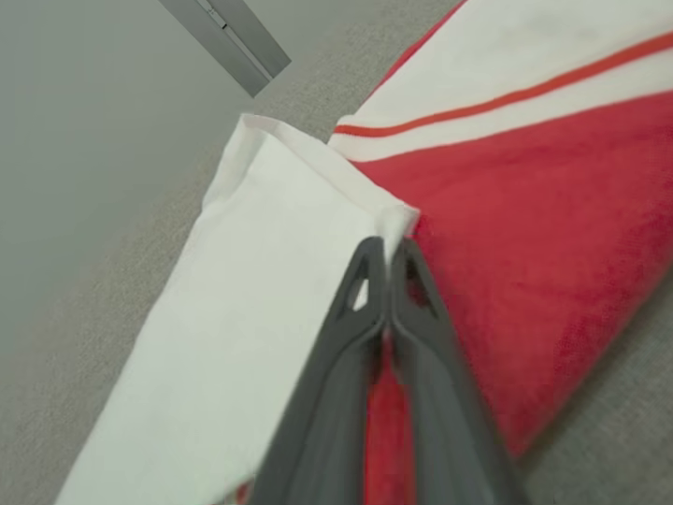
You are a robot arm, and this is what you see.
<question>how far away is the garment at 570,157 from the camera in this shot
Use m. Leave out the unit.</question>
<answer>0.090</answer>
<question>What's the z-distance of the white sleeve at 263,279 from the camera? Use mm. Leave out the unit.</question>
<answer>137</answer>
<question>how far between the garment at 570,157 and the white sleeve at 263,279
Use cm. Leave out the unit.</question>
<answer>8.8</answer>
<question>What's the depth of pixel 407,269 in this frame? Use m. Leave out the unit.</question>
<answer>0.093</answer>
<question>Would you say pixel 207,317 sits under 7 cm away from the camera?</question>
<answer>No</answer>
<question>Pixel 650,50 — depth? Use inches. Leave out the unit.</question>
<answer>3.2</answer>
